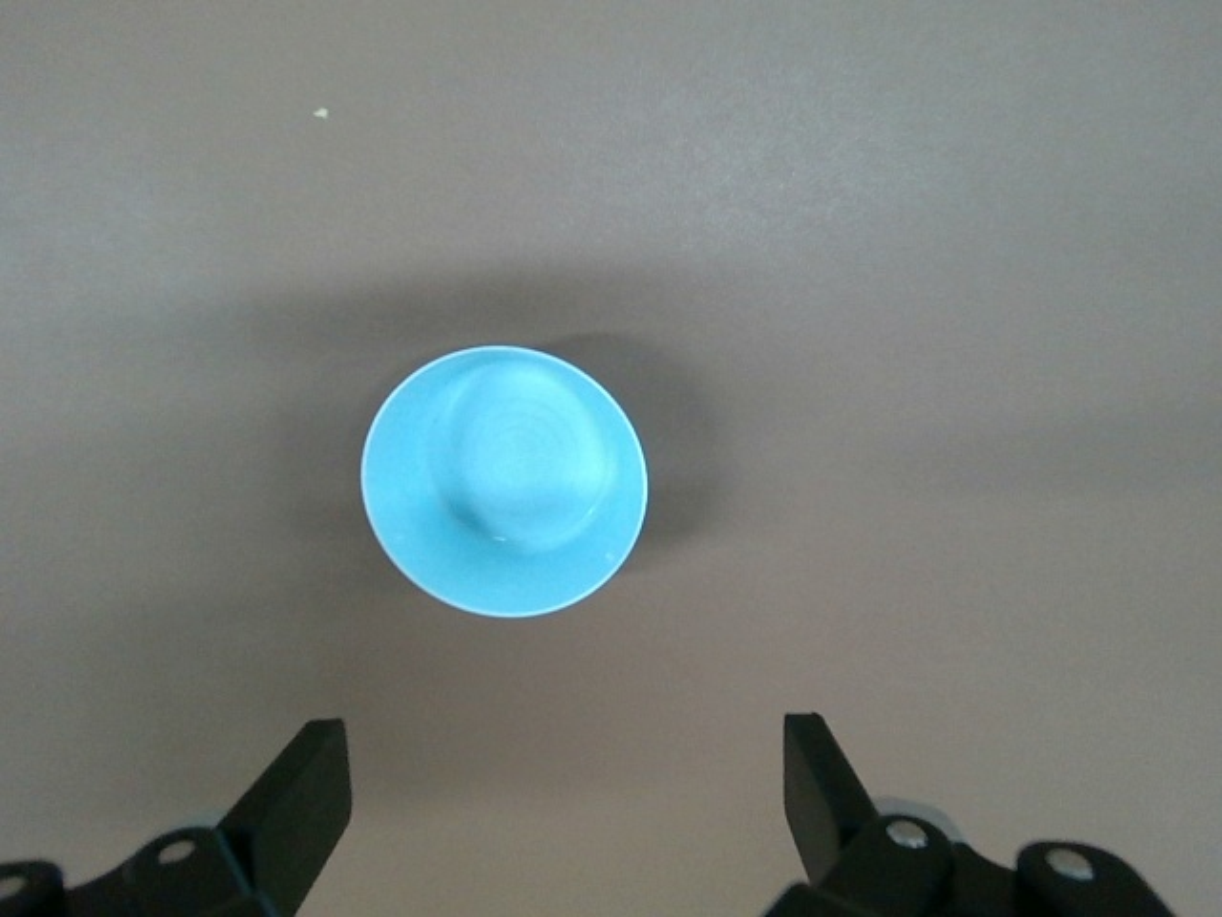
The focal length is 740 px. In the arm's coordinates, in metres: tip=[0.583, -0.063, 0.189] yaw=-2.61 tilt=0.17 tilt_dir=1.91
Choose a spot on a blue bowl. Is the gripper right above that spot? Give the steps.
Blue bowl: pixel (503, 467)
Where the gripper would land: (601, 473)
Error right in the picture ≈ -0.046 m
Error up in the picture ≈ 0.004 m
Picture right, in the arm's axes = (cos(yaw), sin(yaw)) = (cos(-2.61), sin(-2.61)) = (-0.862, -0.507)
Picture up, in the arm's axes = (-sin(yaw), cos(yaw)) = (0.507, -0.862)
Move = error right * picture right + error up * picture up = -0.046 * (-0.862, -0.507) + 0.004 * (0.507, -0.862) = (0.042, 0.020) m
Target = tip + move = (0.583, -0.063) + (0.042, 0.020) = (0.625, -0.043) m
Distance to move = sqrt(0.042^2 + 0.020^2) = 0.047 m
Lined up (within 0.02 m)? 0.047 >= 0.02, so no
